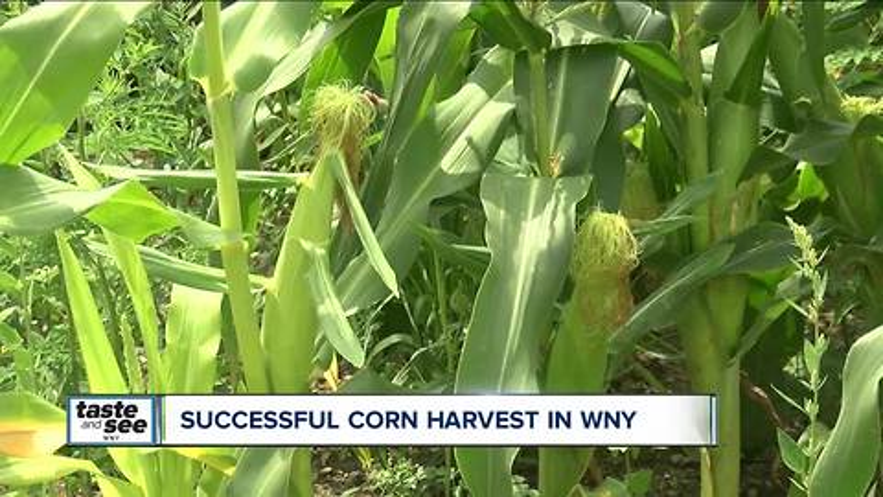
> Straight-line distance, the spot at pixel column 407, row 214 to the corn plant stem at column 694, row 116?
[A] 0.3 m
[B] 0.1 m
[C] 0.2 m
[A]
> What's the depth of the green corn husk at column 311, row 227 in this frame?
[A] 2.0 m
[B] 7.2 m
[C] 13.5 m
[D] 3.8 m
[A]
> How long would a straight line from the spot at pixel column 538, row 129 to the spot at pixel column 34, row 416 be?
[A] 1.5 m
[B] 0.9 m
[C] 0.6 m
[C]
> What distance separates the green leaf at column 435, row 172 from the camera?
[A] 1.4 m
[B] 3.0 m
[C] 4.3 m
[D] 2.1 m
[D]
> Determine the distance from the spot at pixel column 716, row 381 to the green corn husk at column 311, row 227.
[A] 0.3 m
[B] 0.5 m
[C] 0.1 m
[B]
